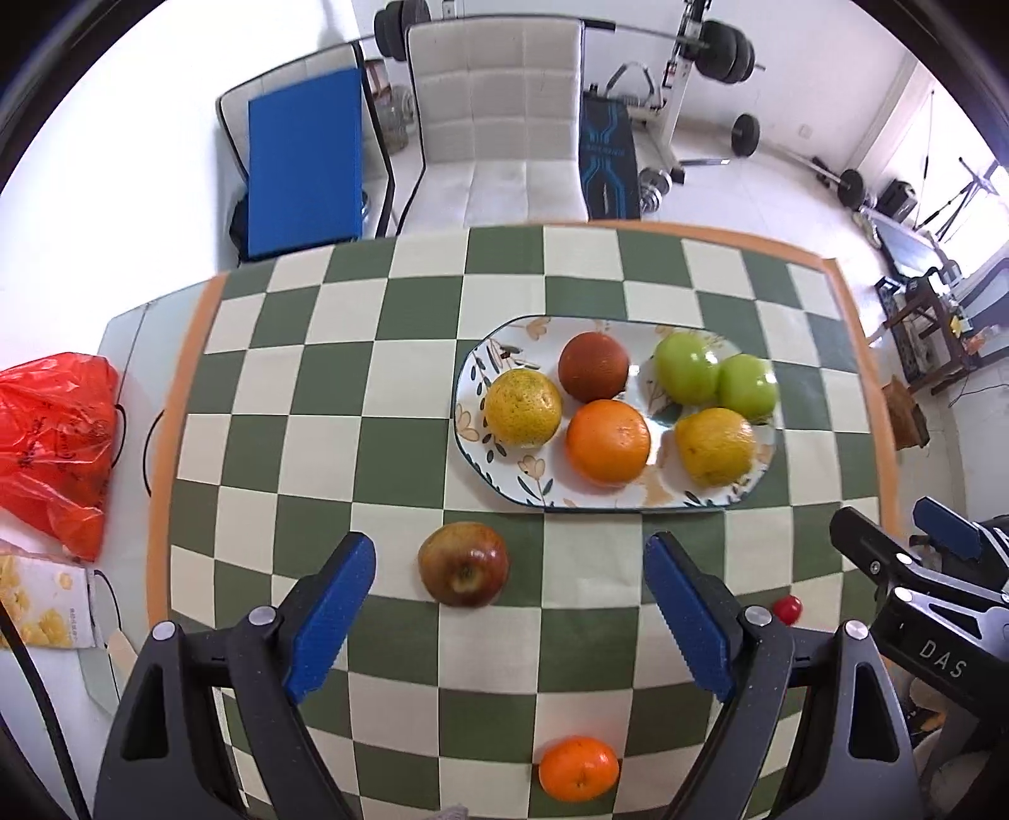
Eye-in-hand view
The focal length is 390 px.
(1) How far from the camera would you say the plate is? Measure in mm.
Solution: 298
(2) How broad is the dark orange at 607,442? Measure in mm.
Solution: 61
(3) how wide the apple at 464,562 is? Measure in mm.
Solution: 61
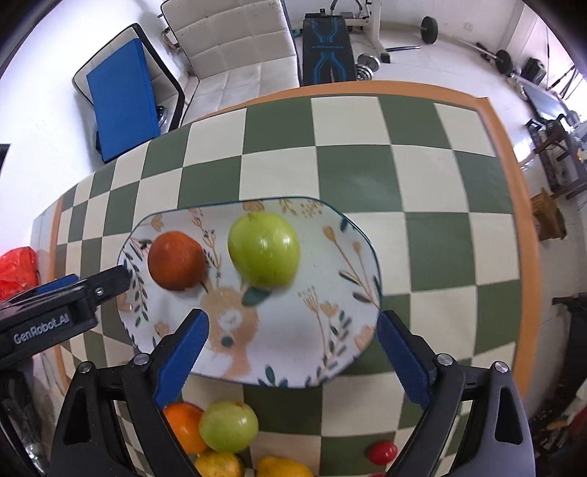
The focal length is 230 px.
(4) How far from the camera would you say the oval floral plate is? Measure in mm.
Solution: 186
(5) How broad is the green apple at 263,244? Measure in mm.
Solution: 53
